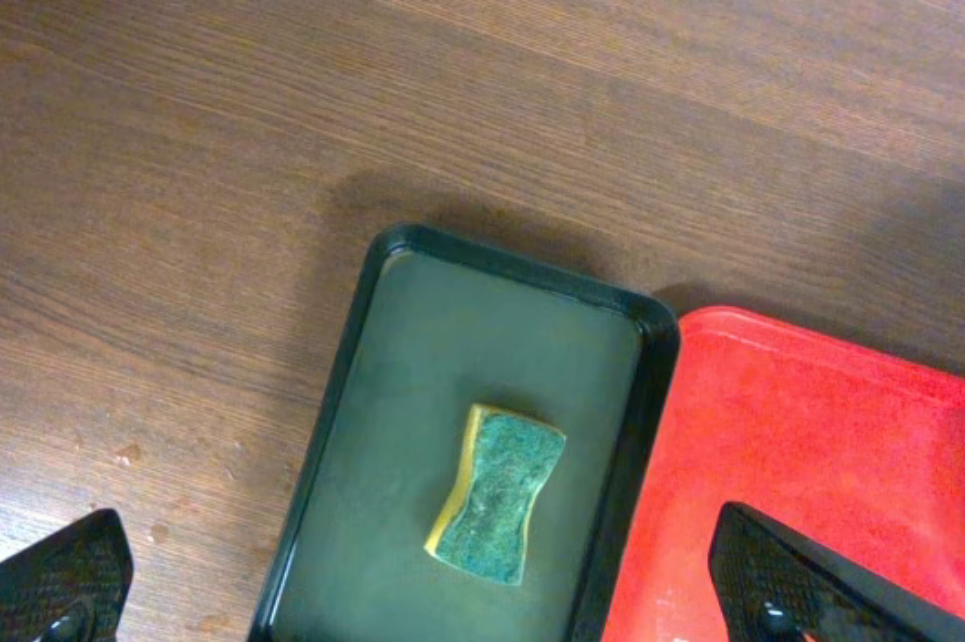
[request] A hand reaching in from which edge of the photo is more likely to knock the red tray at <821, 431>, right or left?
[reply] right
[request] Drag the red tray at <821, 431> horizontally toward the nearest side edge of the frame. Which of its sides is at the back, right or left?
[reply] left
